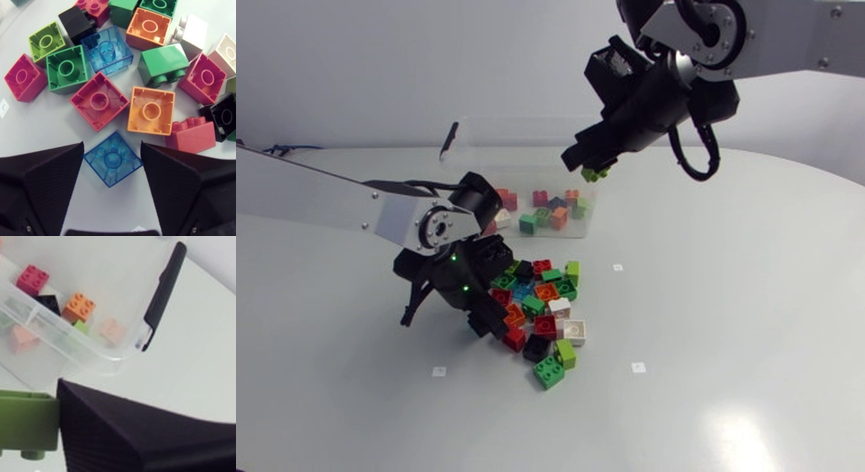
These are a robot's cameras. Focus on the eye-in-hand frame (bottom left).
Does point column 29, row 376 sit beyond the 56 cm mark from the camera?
no
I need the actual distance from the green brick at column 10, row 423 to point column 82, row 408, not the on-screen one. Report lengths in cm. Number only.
3.4
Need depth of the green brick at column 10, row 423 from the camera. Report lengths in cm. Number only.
10.0
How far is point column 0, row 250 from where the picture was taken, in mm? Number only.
386
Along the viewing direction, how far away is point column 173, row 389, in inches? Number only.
16.9
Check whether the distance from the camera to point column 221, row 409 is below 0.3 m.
no
